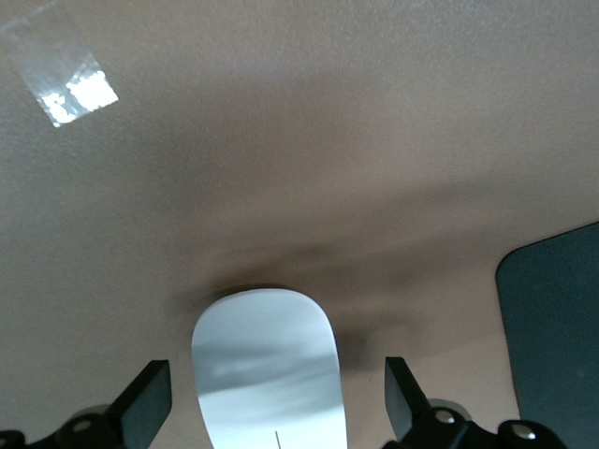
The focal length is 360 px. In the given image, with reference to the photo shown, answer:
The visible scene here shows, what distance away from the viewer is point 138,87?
11.7 centimetres

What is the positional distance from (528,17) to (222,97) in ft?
0.330

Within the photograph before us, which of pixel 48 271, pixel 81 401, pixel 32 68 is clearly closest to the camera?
pixel 32 68

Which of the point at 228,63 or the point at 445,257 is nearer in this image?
the point at 228,63

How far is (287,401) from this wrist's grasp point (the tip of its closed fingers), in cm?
2.0

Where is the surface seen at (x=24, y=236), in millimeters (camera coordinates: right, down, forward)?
(-104, 3, 135)

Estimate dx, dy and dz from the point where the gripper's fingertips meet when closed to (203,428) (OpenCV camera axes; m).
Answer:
(-0.039, 0.037, 0.014)

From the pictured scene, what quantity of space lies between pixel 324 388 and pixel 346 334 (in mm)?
25

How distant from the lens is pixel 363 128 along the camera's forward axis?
0.125 m

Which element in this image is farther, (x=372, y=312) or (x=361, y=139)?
(x=372, y=312)

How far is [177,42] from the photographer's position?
0.368ft

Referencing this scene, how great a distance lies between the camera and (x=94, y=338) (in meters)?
0.154

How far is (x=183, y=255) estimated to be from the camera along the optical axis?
14.1 centimetres

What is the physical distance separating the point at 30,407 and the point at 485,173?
22.3 centimetres

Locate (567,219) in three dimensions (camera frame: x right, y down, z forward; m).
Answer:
(0.105, -0.004, 0.142)

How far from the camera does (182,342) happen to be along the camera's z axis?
15.7cm

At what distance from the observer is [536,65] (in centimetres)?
11.9

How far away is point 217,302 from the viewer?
0.143m

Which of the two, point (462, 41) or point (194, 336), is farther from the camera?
point (194, 336)

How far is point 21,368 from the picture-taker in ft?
0.521

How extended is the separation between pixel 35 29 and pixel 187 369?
13.8cm

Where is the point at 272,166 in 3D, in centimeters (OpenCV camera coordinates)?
(-1.0, -2.2, 12.9)

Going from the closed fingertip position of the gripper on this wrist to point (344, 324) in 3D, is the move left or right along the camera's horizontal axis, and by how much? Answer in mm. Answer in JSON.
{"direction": "right", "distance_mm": 29}

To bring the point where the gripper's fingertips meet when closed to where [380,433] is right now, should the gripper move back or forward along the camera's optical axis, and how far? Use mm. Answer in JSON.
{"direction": "forward", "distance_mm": 20}

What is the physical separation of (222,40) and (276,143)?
3.6cm

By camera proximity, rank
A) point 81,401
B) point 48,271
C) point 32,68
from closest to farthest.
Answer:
1. point 32,68
2. point 48,271
3. point 81,401

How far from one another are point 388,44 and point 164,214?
97 mm
